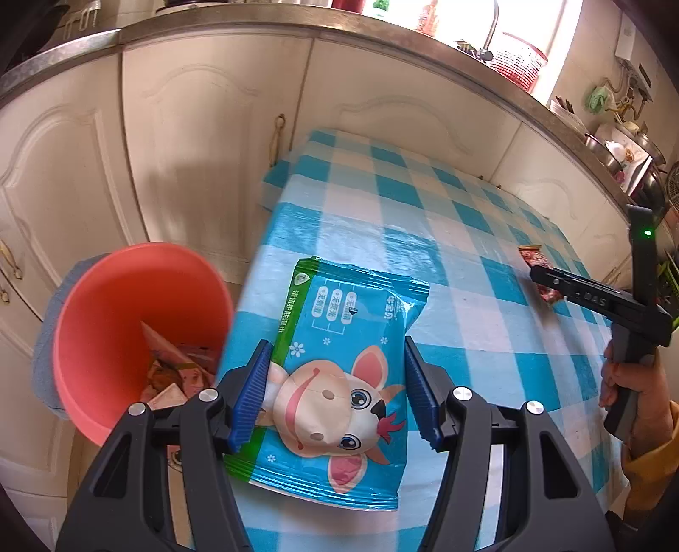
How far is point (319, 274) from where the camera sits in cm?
13.8

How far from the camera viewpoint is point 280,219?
20.2cm

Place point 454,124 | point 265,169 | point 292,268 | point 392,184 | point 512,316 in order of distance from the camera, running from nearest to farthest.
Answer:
point 292,268, point 512,316, point 392,184, point 454,124, point 265,169

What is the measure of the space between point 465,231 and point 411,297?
19.5 centimetres

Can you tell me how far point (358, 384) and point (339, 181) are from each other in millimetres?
222

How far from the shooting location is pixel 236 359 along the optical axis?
0.12 metres

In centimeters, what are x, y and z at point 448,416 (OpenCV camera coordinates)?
(3.6, 4.4, 6.9)

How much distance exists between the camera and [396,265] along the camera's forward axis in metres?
0.20

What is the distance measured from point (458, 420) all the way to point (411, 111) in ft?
1.51

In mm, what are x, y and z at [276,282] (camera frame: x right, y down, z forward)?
(-37, 3, 162)

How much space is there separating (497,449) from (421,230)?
0.20 m

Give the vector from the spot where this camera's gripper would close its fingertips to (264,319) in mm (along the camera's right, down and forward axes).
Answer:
(-40, -11, 12)

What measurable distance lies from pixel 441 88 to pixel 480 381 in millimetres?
437

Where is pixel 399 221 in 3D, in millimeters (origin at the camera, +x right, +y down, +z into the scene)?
(62, -55, 245)

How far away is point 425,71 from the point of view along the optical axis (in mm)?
308

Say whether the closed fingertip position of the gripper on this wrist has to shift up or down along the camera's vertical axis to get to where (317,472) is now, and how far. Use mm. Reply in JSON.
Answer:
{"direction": "down", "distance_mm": 41}

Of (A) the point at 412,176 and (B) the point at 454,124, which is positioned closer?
(A) the point at 412,176

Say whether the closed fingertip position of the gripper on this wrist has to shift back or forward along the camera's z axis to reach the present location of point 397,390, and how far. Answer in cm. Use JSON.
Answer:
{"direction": "back", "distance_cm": 2.9}

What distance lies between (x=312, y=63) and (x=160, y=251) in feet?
1.19

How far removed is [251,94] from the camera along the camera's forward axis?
359 millimetres

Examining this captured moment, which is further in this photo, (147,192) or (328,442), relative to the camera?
(147,192)

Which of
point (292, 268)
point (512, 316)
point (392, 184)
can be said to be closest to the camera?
point (292, 268)

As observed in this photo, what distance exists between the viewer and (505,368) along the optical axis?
159 mm

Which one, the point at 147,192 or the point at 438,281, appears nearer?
the point at 438,281

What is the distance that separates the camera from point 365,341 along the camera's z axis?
0.12m

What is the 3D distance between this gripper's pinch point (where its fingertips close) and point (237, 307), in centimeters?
6.2

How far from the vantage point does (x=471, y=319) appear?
183 millimetres
